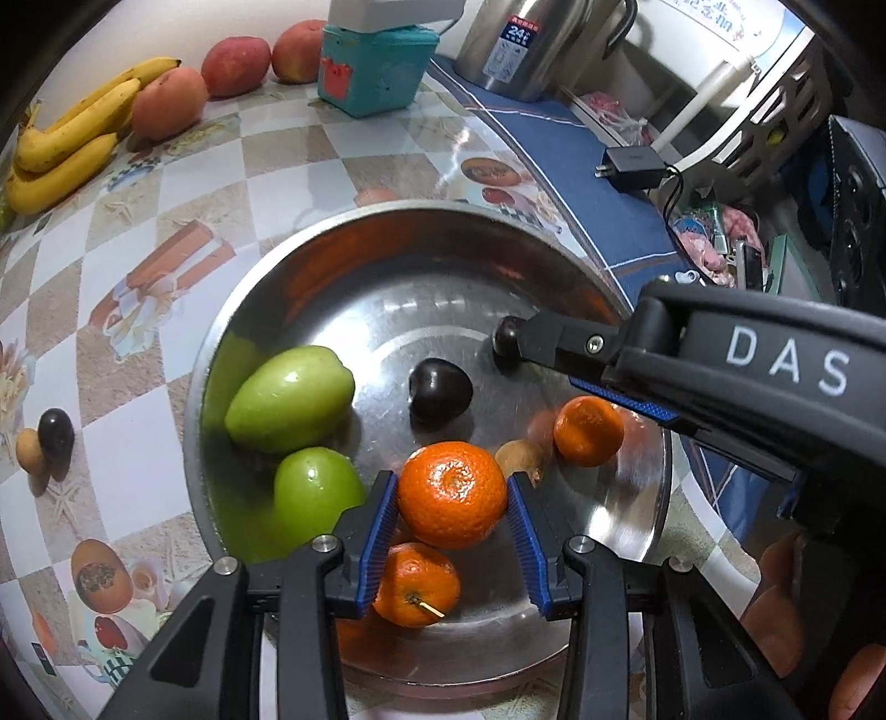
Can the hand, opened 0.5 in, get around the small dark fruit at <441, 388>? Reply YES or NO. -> NO
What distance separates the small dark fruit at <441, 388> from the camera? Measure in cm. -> 14.1 cm
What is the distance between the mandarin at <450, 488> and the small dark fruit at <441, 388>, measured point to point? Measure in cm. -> 4.7 cm
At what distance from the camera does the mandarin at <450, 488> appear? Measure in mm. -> 107 mm
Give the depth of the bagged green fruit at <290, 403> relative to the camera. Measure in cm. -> 11.1 cm
